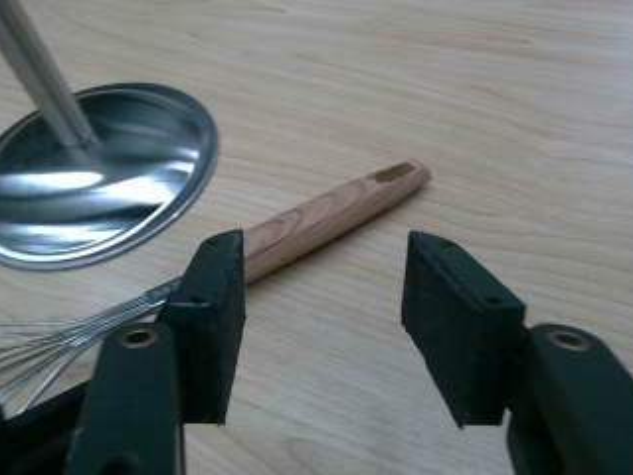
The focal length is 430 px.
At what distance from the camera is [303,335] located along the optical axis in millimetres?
174

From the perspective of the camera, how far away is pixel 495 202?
0.210 meters

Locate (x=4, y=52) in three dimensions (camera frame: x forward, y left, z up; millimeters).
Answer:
(183, 140, 83)

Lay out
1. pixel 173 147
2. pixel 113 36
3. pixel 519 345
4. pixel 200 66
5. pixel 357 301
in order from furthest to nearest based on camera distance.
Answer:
pixel 113 36 → pixel 200 66 → pixel 173 147 → pixel 357 301 → pixel 519 345

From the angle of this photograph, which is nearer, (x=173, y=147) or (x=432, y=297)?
(x=432, y=297)

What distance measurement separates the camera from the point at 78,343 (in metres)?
0.175

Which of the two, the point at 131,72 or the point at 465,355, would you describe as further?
the point at 131,72

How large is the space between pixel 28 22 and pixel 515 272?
0.782 ft

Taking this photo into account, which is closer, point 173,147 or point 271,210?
point 271,210

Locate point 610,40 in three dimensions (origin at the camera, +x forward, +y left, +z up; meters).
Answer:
(0.283, -0.185, 0.125)

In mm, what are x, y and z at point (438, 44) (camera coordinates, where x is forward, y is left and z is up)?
(291, -80, 129)

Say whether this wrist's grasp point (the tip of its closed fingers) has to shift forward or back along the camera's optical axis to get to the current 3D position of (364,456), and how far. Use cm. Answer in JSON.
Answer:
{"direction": "forward", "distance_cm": 3.5}

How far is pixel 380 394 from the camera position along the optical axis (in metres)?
0.160

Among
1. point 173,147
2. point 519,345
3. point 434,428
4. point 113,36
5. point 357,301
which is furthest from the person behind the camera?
point 113,36

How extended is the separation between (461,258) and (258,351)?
0.106m

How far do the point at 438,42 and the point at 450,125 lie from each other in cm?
8.5

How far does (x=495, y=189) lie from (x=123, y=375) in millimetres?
198

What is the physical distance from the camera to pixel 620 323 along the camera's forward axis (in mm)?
173

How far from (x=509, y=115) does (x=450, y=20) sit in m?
0.105

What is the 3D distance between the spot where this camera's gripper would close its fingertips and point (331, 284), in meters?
0.077

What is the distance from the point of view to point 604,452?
0.049 meters

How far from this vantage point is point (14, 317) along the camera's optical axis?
0.183 metres

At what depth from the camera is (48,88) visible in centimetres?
20.0

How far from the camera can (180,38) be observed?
1.033 feet

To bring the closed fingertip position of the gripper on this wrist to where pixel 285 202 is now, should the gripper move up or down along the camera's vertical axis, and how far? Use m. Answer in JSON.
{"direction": "up", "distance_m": 0.024}

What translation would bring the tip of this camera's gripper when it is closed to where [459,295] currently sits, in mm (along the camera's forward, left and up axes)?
(-35, -24, -4)

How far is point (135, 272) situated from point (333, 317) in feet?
0.309
